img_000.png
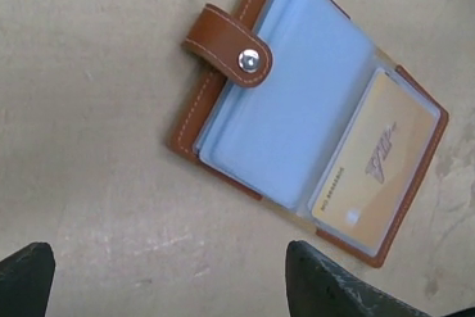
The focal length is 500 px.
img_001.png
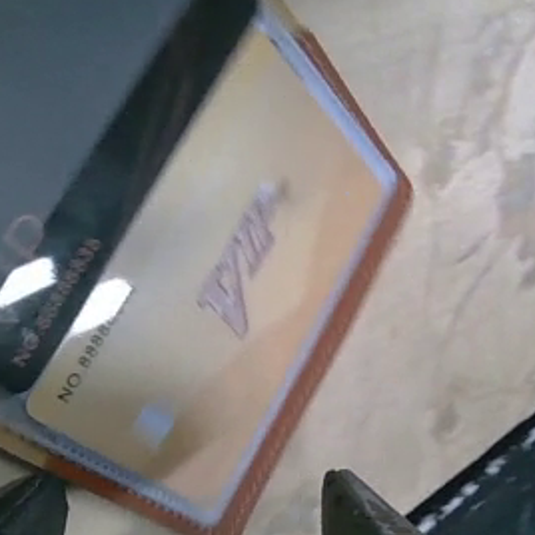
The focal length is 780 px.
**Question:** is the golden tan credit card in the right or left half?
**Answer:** left

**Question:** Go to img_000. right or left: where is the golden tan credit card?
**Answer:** right

